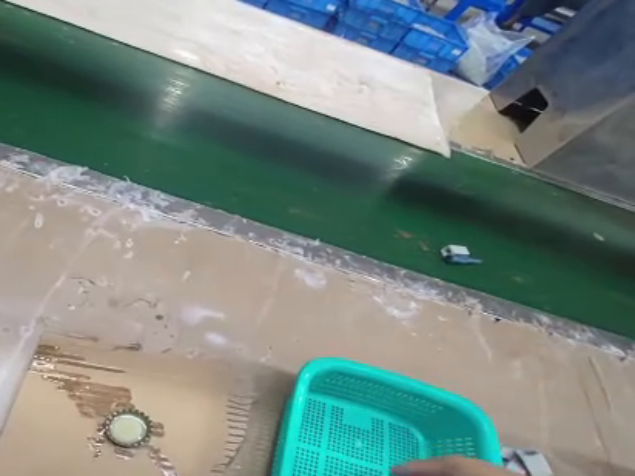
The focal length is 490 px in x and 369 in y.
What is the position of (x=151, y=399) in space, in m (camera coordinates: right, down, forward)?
(-0.110, 0.147, 0.306)

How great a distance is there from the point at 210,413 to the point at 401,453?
0.156m

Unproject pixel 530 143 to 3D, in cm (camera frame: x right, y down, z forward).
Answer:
(33.8, -20.1, 101.8)

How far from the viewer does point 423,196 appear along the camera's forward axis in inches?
28.88

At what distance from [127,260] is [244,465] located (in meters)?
0.232

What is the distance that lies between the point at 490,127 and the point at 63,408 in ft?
3.314

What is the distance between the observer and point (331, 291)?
19.49 inches

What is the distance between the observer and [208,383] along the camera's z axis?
1.112 ft

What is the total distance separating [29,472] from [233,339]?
19.7 cm

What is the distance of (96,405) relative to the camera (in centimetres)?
28.2

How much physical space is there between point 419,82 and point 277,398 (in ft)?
3.163

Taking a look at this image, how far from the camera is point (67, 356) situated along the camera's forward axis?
0.990 ft

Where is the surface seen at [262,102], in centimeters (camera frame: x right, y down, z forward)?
(-8.4, -25.0, 74.2)

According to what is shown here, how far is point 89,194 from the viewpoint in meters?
0.435

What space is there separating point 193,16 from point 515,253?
70.7 centimetres

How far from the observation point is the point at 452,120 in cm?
101.8

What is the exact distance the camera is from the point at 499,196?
33.09 inches

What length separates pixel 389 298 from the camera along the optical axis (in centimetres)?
52.9
